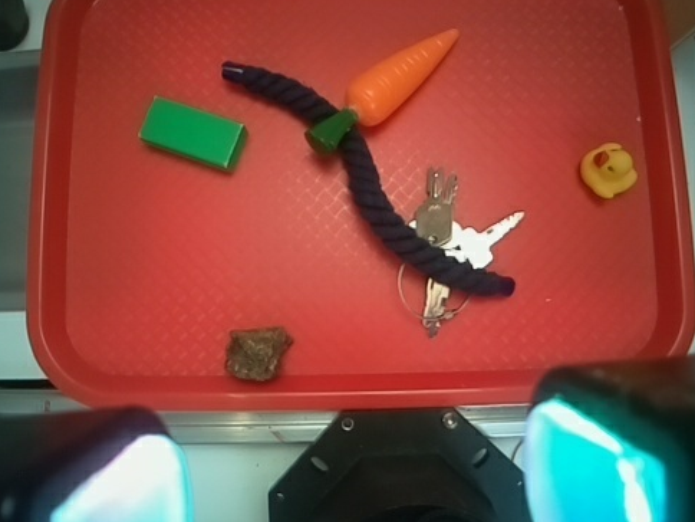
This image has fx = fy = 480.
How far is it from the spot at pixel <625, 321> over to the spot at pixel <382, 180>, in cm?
roughly 17.6 cm
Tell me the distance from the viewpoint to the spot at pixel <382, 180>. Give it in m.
roughly 0.295 m
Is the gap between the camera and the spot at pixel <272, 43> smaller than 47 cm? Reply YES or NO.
YES
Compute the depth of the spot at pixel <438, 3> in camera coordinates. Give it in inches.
roughly 12.1 in
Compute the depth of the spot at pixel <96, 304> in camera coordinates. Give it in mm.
roughly 290 mm
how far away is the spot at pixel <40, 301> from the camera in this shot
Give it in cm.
roughly 27.7 cm
